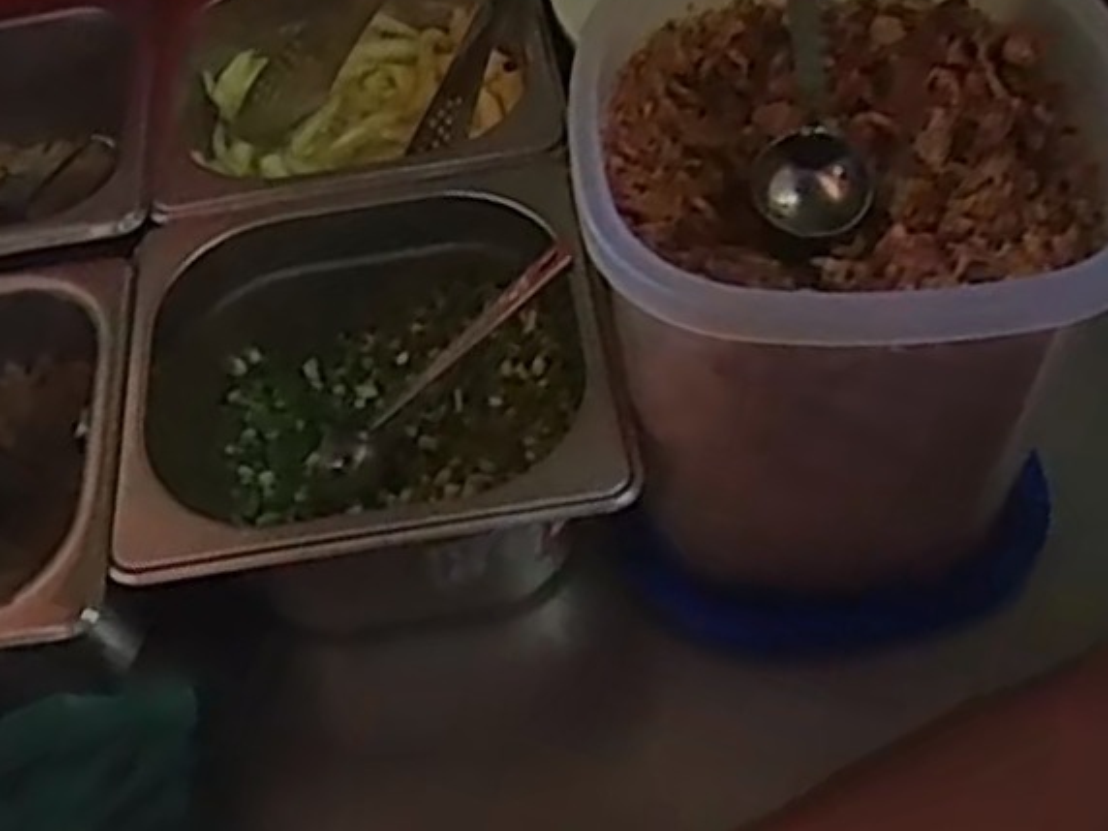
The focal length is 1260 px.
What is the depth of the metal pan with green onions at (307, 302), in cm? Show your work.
Endpoints: (115, 479), (641, 479)
Actual size ≈ 20.1 cm
Apparent size = 641 - 115 = 526 px
Depth = focal length × actual size / apparent size = 1260 × 20.1 / 526 = 48.1 cm
